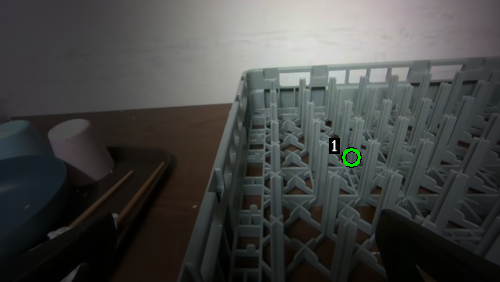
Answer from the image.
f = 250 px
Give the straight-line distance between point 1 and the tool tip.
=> 291 millimetres.
